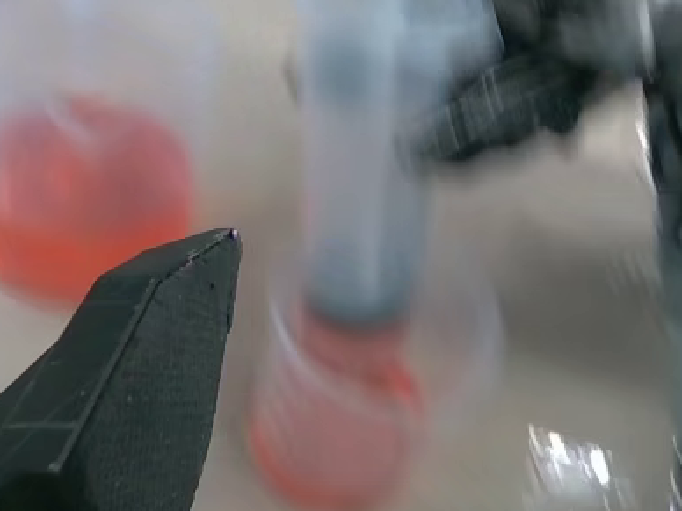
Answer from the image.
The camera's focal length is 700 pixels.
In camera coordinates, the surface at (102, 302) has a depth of 7.5 centimetres.
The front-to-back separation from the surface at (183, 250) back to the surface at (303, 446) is 14.4 centimetres.
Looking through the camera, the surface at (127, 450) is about 6.7 centimetres away.
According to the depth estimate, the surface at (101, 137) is 27.0 centimetres from the camera.
